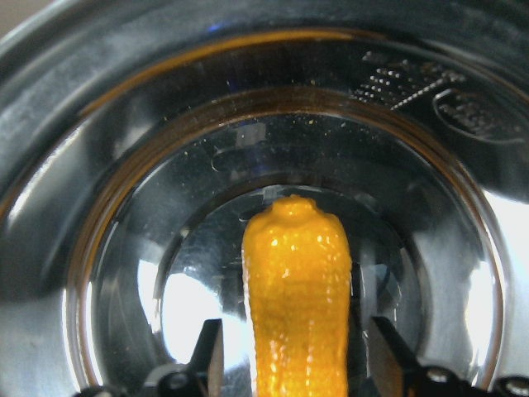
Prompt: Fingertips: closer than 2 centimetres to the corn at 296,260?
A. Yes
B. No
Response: B. No

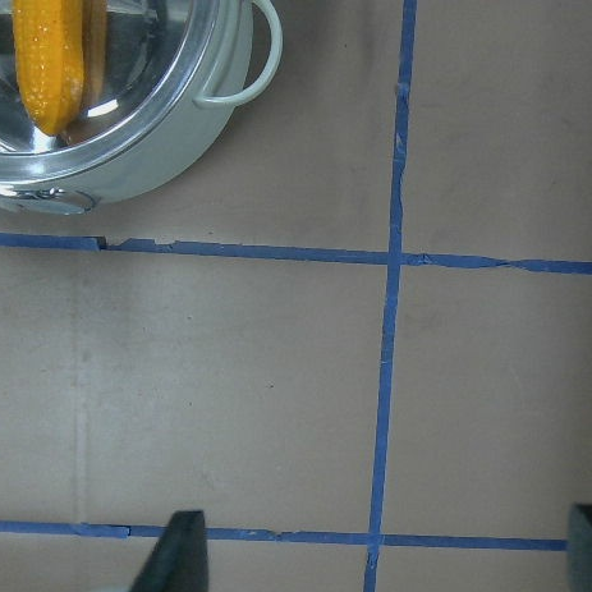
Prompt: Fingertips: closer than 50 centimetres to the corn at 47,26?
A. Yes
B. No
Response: A. Yes

